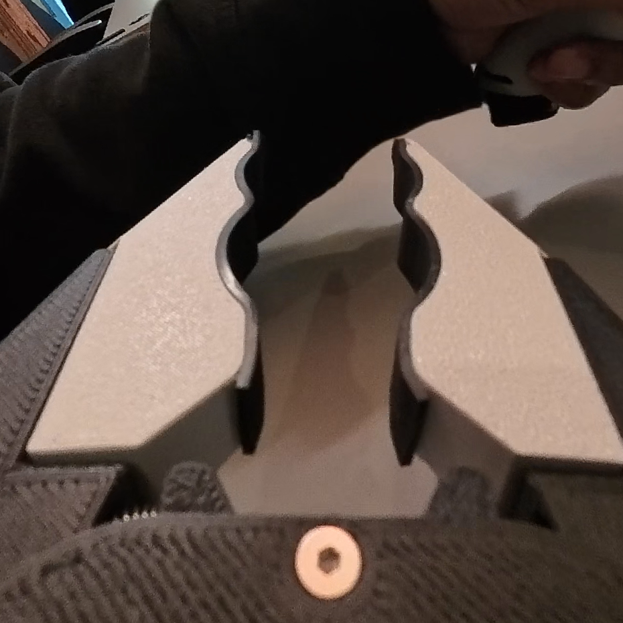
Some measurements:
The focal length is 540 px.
> Does the gap between the lens and the surface at (379, 345) exceed 10 cm? (Y/N)
Y
> the depth at the surface at (109, 104)?
21.8 cm
> From this vantage point, how far off is the surface at (441, 150)?
29.4 cm
